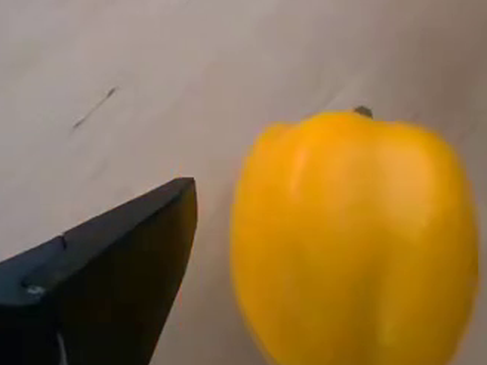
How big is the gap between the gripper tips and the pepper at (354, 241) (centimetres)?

Around 2.4 centimetres, I'd say.

